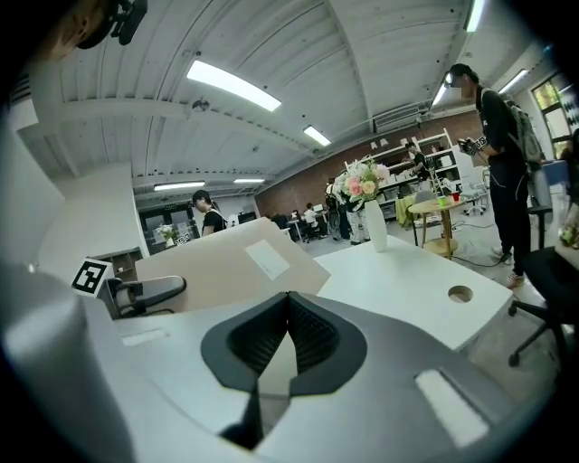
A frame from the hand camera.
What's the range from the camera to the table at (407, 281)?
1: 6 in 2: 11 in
2
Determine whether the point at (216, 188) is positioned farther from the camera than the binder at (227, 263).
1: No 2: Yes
2
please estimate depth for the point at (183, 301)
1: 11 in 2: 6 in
2
